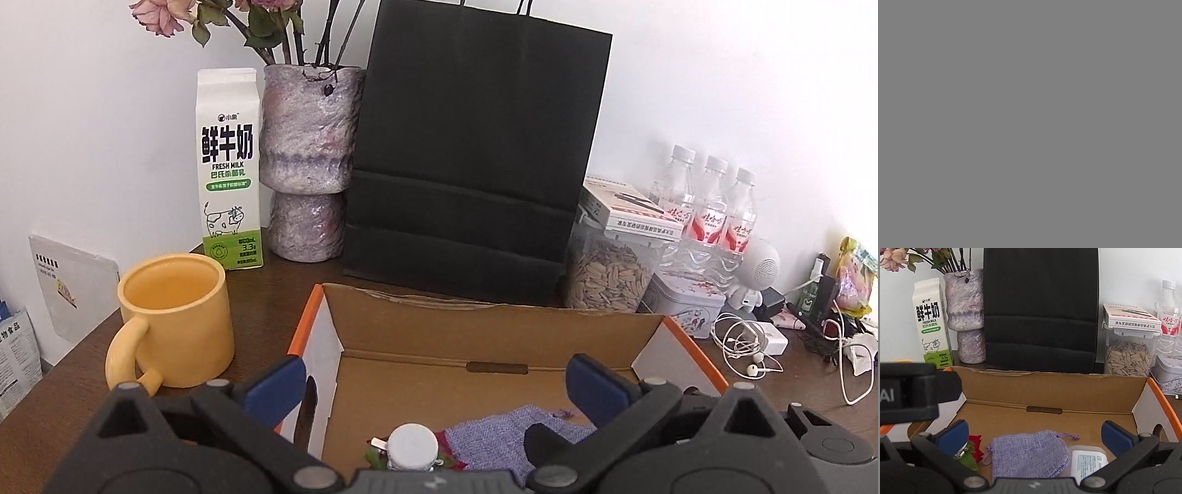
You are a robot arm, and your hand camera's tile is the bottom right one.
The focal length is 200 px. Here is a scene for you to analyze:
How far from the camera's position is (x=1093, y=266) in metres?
0.33

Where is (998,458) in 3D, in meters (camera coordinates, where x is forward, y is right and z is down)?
(0.237, -0.040, 0.108)

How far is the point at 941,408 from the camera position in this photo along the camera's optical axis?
297 millimetres

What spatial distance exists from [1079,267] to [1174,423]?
1.006ft

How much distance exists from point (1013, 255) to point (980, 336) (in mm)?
221

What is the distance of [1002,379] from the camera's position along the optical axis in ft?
1.07

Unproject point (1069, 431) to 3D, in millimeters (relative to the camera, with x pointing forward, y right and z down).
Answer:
(288, 57, 89)

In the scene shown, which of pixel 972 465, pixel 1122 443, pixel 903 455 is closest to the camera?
pixel 903 455

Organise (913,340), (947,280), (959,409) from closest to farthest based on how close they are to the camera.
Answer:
(959,409) < (947,280) < (913,340)

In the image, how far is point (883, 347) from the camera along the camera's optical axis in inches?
33.76

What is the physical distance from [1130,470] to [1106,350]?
0.37m

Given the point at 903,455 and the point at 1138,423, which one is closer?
the point at 903,455

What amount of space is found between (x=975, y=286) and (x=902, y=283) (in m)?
0.46

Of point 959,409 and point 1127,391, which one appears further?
point 959,409

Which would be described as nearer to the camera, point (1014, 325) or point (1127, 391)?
point (1127, 391)

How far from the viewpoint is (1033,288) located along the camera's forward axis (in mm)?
398

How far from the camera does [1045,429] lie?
29.5cm

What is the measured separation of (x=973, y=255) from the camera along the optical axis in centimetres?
50.9

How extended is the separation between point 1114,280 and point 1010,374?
0.34 metres

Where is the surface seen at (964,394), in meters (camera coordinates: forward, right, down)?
(0.358, -0.121, 0.042)

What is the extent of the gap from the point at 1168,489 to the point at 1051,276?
1.308 ft

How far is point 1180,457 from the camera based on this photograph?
61mm

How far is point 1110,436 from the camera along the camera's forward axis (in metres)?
0.11
